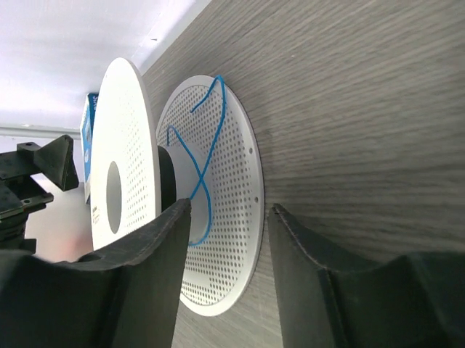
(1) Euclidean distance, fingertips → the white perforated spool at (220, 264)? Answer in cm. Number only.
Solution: 7.9
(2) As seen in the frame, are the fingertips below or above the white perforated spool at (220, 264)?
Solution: above
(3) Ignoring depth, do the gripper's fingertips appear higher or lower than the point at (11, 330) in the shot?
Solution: higher
